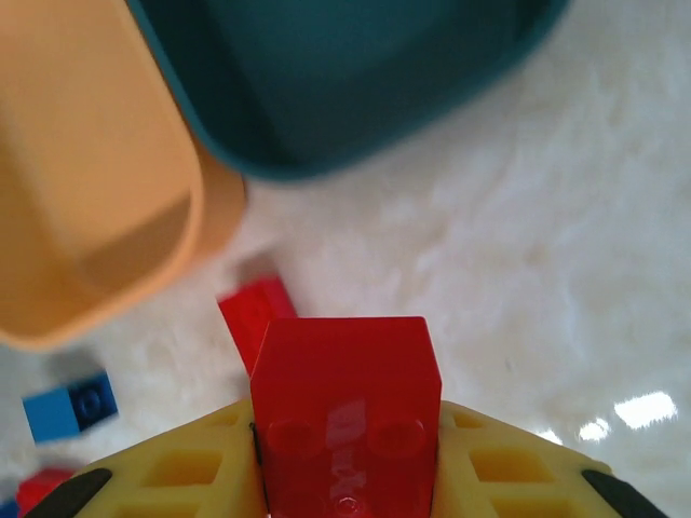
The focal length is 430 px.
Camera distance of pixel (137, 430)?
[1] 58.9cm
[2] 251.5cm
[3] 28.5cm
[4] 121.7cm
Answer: [3] 28.5cm
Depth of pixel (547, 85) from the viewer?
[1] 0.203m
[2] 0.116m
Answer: [1] 0.203m
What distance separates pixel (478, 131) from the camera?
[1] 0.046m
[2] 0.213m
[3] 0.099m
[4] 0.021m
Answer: [2] 0.213m
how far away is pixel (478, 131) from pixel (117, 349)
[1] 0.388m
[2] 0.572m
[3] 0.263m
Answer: [3] 0.263m
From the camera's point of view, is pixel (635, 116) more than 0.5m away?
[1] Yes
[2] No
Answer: [2] No
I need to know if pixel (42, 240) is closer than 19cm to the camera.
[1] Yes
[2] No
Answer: [2] No
